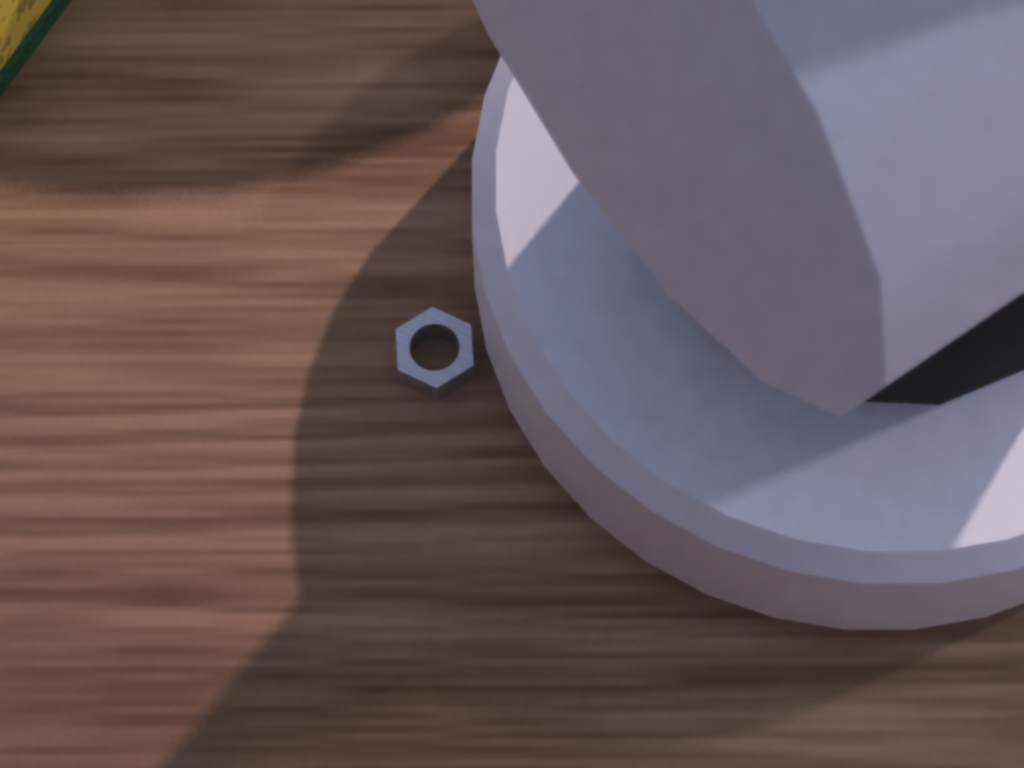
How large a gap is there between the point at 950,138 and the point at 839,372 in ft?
0.14

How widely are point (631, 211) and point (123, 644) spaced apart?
133 mm

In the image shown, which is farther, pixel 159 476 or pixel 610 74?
pixel 159 476

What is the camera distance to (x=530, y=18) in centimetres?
36.4

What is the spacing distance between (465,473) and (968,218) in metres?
0.17

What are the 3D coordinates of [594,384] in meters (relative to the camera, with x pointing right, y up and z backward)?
(0.013, 0.000, -0.434)

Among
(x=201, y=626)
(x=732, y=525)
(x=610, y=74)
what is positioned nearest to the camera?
(x=610, y=74)

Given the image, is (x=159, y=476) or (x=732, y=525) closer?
(x=732, y=525)

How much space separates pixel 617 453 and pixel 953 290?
0.12 metres

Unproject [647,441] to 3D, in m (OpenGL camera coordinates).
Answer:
(0.021, -0.009, -0.431)

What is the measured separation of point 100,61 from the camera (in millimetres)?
494

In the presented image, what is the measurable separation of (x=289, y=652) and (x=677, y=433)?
77 mm

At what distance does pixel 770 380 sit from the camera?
1.193 feet

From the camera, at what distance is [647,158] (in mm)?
354

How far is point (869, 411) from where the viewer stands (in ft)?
1.42

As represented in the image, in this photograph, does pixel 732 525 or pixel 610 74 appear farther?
pixel 732 525

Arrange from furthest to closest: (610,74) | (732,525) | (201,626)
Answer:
(201,626) > (732,525) > (610,74)

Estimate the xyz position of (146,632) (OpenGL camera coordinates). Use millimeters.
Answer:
(-61, -41, -457)

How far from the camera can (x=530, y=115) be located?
0.45 metres

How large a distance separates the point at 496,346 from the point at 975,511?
3.28 inches

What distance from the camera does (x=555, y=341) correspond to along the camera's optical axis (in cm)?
43.7

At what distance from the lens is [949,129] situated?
0.30 metres

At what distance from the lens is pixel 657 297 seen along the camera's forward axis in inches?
17.30
